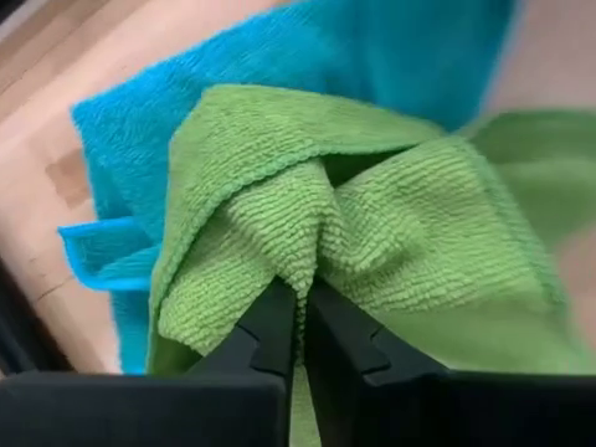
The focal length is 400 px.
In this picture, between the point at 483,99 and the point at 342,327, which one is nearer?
the point at 342,327

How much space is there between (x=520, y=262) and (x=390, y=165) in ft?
0.160

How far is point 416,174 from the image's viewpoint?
4.78 inches

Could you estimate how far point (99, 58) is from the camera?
193 mm

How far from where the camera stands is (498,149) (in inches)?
6.59

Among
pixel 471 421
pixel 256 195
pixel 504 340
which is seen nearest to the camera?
pixel 471 421

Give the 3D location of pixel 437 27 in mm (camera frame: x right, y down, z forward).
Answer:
(55, -77, 164)

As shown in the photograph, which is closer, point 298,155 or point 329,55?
point 298,155

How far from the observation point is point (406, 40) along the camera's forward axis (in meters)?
0.165

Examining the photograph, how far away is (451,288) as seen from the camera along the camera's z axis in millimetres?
115

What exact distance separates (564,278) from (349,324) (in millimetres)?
156

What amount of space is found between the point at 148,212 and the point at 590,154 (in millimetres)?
186

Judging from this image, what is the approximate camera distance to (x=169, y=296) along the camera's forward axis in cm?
11.2

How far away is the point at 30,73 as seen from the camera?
0.196 metres

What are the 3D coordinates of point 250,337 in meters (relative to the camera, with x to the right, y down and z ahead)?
(-0.008, 0.020, 0.069)

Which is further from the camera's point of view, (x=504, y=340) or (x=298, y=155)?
(x=504, y=340)

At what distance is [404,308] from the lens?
114 millimetres

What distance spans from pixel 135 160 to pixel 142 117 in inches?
0.75

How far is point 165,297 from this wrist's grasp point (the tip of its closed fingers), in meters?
0.038

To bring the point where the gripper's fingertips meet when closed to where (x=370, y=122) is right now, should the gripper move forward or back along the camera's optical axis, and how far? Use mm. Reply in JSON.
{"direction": "forward", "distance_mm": 27}

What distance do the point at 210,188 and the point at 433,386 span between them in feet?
0.263

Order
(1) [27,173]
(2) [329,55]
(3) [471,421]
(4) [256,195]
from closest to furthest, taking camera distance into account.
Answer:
(3) [471,421], (4) [256,195], (2) [329,55], (1) [27,173]

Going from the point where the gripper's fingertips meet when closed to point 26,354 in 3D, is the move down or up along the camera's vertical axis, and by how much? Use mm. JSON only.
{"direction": "down", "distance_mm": 52}

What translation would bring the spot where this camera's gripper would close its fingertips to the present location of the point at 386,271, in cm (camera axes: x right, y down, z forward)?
(2.4, -0.7, 0.4)

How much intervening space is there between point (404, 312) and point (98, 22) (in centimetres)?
19.3

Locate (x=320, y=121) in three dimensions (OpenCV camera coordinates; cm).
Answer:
(0.7, -3.2, 12.6)

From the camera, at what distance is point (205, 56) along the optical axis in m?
0.165
